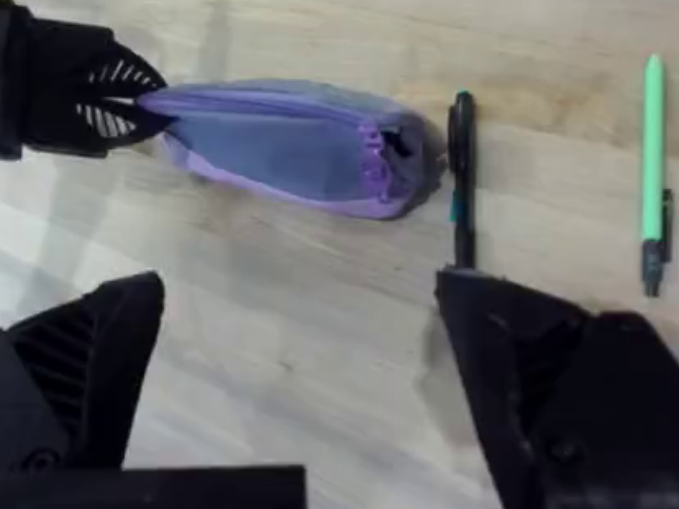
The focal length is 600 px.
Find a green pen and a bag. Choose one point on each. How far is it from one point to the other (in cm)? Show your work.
Green pen: at (658, 199), depth ~ 34.9 cm
Bag: at (315, 143), depth ~ 37.6 cm
Gap in the image plane ~ 20.2 cm
Depth gap = 37.6 - 34.9 = 2.7 cm
Distance = sqrt(gap in the image plane**2 + depth gap**2) = sqrt(20.2**2 + 2.7**2) = 20.4 cm
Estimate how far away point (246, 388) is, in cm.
46.3
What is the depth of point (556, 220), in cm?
37.9
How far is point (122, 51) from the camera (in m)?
0.421
